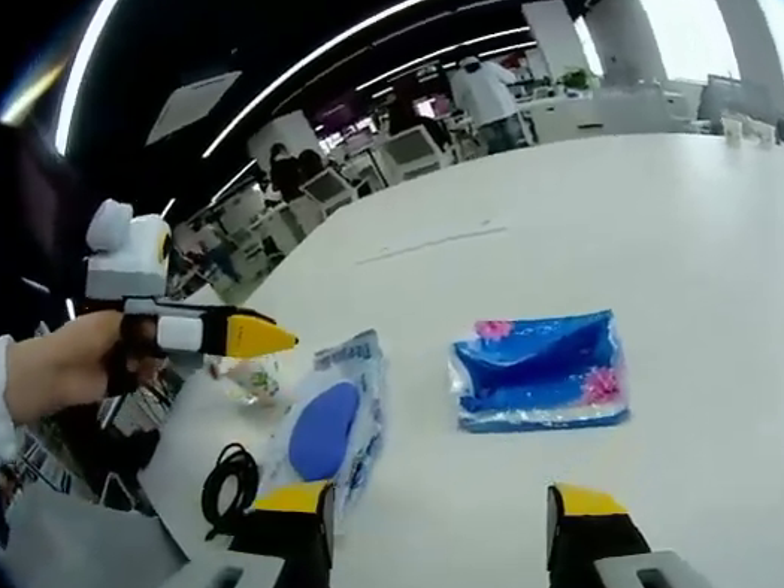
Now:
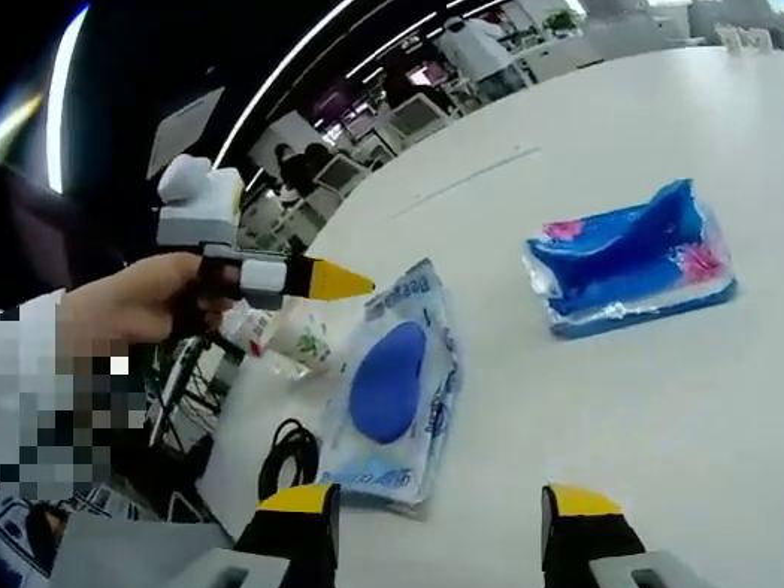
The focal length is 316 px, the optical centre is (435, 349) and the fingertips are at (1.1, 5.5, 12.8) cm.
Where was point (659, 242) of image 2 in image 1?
[573, 361]
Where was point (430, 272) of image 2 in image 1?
[373, 342]
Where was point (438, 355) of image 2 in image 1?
[365, 421]
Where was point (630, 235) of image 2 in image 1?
[545, 353]
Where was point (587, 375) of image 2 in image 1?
[480, 465]
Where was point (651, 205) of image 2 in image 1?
[569, 331]
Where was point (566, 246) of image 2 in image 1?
[487, 353]
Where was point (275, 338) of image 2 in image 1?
[233, 369]
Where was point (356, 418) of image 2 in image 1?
[292, 457]
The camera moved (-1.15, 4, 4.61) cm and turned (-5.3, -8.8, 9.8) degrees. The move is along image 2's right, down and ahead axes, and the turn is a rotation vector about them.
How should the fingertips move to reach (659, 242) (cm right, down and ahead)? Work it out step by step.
In image 1: (573, 361)
Lens distortion: too large to triangulate
Depth by eye ≈ 16.0 cm
Right of the camera ≈ 14.6 cm
Down from the camera ≈ -7.0 cm
Offset = (right, down, depth) - fingertips = (14.6, -7.0, 16.0) - (1.1, 5.5, 12.8) = (13.5, -12.5, 3.2) cm
Is that point where the fingertips would close? no
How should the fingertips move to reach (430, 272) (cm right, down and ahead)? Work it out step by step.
In image 1: (373, 342)
Lens distortion: small
Without the rotation = (373, 342) rotated by (5.3, 8.8, -9.8) degrees = (419, 320)
Disparity in y = 320 - 272 = 48 px
Pixels from centre = 320 - 349 = -29 px
Depth = (focal length * move down - pixels from centre * move ahead) / disparity = (316 * 4 - (-29) * 4.61) / 48 = (1264 - (-133.69)) / 48 = 1397.69 / 48 = 29.1 cm
Right of the camera ≈ -0.5 cm
Down from the camera ≈ -7.3 cm
Offset = (right, down, depth) - fingertips = (-0.5, -7.3, 29.1) - (1.1, 5.5, 12.8) = (-1.6, -12.8, 16.3) cm
Is that point where the fingertips would close? no
